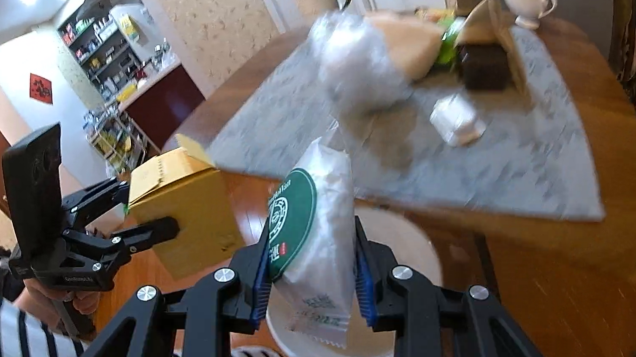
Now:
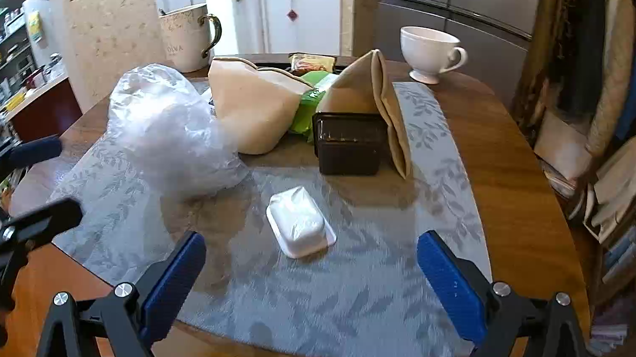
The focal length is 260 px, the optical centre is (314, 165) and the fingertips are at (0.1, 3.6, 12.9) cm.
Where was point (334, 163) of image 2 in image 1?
[474, 81]
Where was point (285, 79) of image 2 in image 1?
[427, 24]
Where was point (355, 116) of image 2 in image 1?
[484, 46]
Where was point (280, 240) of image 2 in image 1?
[444, 133]
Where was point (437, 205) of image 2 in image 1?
[549, 113]
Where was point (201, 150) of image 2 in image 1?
[382, 71]
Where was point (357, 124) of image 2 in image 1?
[487, 51]
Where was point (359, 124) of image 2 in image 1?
[488, 50]
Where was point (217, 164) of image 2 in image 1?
[393, 82]
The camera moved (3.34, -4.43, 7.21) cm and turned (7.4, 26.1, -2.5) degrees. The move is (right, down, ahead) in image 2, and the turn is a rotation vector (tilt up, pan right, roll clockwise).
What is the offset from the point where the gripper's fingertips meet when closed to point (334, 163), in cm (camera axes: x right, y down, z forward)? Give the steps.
Same point in image 1: (474, 81)
Lens distortion: too large to triangulate
Estimated depth ≈ 19.2 cm
Right of the camera = (x - centre x) * depth / focal length = (334 - 314) * 19.2 / 260 = 1.5 cm
Down from the camera = (y - centre y) * depth / focal length = (163 - 165) * 19.2 / 260 = -0.1 cm
Offset = (right, down, depth) - fingertips = (1.5, -0.1, 19.2) - (0.1, 3.6, 12.9) = (1.4, -3.7, 6.3) cm
Between the fingers? no
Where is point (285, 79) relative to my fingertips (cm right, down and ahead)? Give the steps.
Same point in image 1: (427, 24)
Lens distortion: too large to triangulate
Estimated depth ≈ 21.2 cm
Right of the camera ≈ -2.4 cm
Down from the camera ≈ -7.2 cm
Offset = (right, down, depth) - fingertips = (-2.4, -7.2, 21.2) - (0.1, 3.6, 12.9) = (-2.5, -10.8, 8.3) cm
Between the fingers? no
